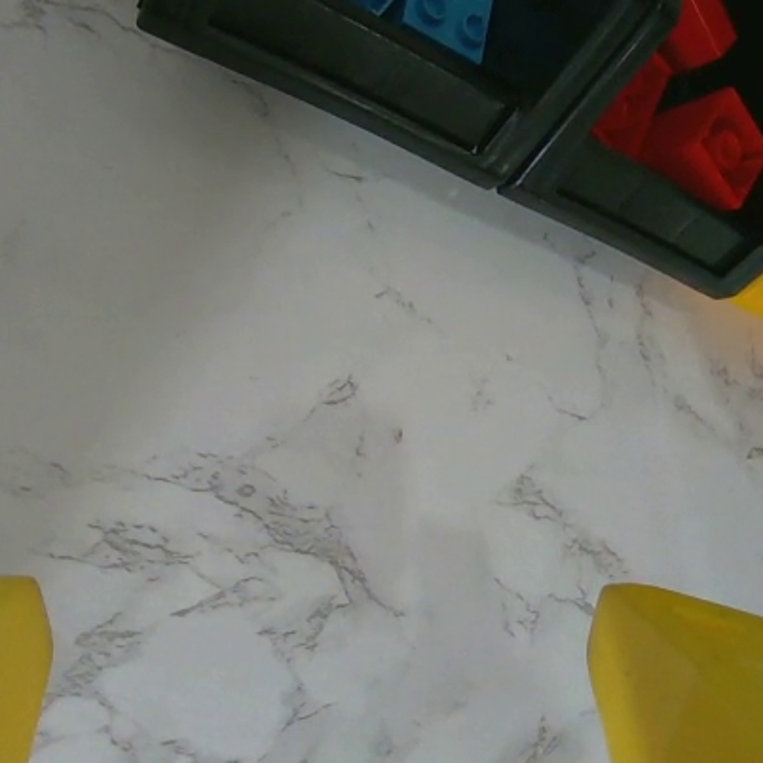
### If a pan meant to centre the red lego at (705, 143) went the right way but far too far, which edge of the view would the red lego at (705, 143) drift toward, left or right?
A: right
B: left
B

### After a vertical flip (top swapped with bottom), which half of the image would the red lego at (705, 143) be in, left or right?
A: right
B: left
A

